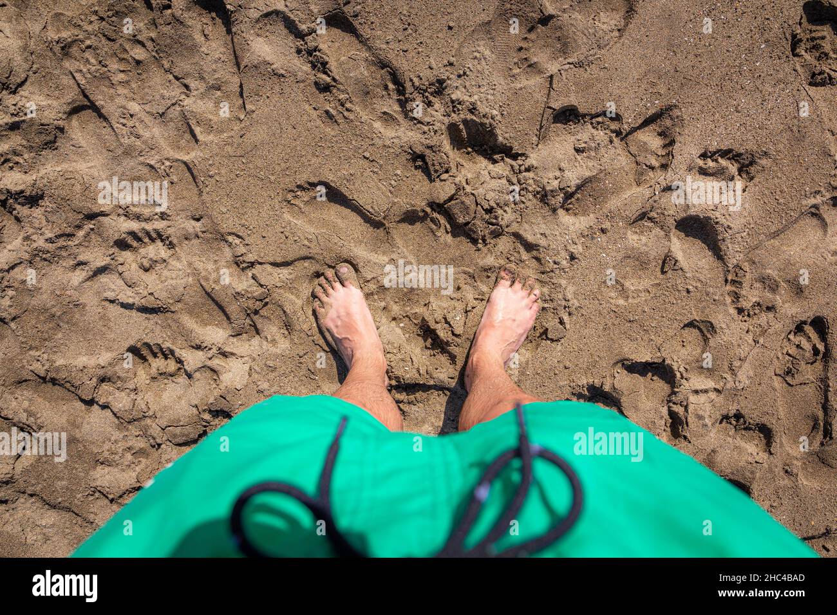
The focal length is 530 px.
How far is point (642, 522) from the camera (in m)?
0.288
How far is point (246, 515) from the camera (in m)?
0.288
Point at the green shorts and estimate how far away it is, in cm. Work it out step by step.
Location: (440, 490)
Edge pixels: (103, 525), (812, 550)
Size in the image = √((812 - 103)² + (550 - 525)²) = 709 px
Physical size ≈ 40.0 cm
Depth = focal length · physical size / size in the image = 530 · 40.0 / 709 = 29.9 cm
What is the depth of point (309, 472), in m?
0.305
